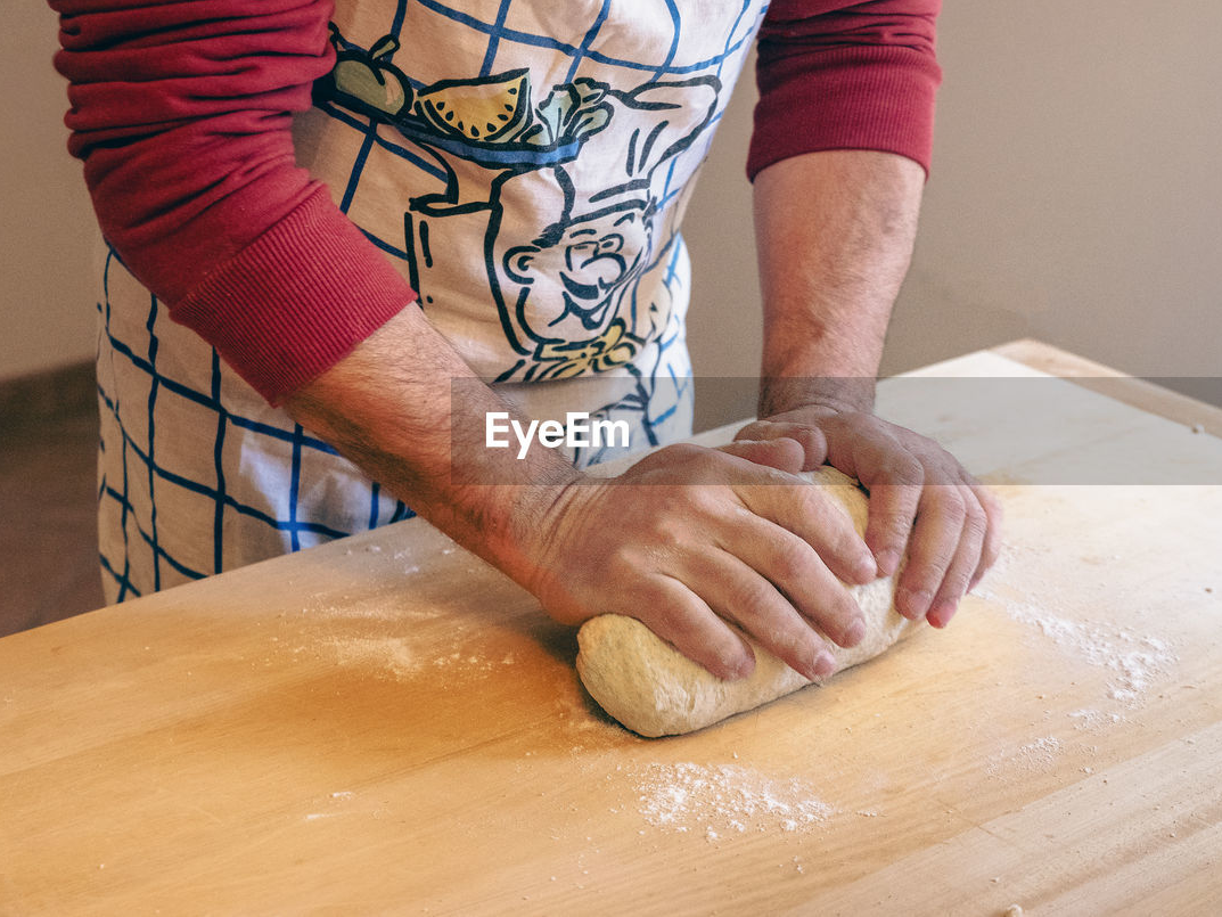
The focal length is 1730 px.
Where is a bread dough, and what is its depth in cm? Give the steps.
Location: (691, 687)
Opposite edges: (601, 704), (890, 579)
Size in pixels = √((890 − 601)² + (704 − 579)²) = 315 px
True size ≈ 18.0 cm
Depth = focal length × true size ÷ size in pixels = 1730 × 18.0 ÷ 315 = 98.9 cm
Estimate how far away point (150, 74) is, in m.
0.977
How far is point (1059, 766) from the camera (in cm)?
97.9
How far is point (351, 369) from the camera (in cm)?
104.2
